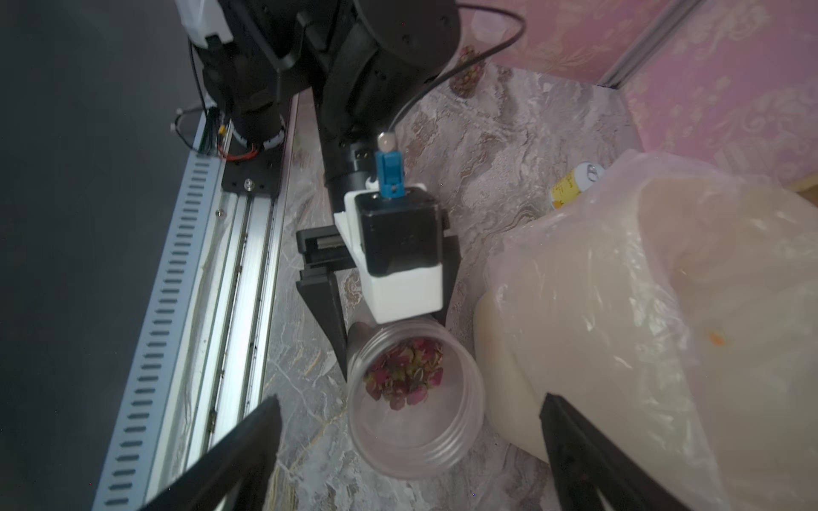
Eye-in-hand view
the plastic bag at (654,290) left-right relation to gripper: right
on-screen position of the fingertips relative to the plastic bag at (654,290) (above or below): below
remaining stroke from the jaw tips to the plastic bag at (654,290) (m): 0.06
